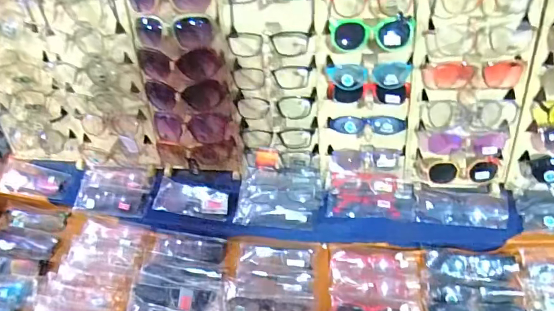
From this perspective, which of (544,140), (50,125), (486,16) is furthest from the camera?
(50,125)

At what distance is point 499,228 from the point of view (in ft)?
2.326

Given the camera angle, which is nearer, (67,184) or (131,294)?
(131,294)

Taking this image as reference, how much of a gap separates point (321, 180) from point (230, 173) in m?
0.184

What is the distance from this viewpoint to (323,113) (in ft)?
2.414

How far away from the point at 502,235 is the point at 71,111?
0.821 m

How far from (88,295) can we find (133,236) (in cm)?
13.6

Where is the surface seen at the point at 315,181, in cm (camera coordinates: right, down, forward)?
(7.1, 4.8, 78.2)

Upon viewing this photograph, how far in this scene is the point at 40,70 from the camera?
77.5 centimetres

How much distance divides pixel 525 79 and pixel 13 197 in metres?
0.996

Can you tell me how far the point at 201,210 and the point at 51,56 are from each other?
393 millimetres

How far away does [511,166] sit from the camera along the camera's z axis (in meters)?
0.721

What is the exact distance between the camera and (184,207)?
80.7cm

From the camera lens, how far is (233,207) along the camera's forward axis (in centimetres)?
78.8

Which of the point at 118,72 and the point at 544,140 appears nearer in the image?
the point at 544,140

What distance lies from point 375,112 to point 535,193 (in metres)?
0.299

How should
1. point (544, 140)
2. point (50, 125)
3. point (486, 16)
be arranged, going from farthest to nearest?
1. point (50, 125)
2. point (544, 140)
3. point (486, 16)

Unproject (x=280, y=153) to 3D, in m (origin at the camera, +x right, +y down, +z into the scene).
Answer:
(0.005, -0.003, 0.752)

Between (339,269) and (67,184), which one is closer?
(339,269)

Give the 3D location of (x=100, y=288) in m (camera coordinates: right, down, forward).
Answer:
(-0.324, 0.245, 0.777)

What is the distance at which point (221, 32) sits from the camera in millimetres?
697

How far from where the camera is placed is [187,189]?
0.840 m

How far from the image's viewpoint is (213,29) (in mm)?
696
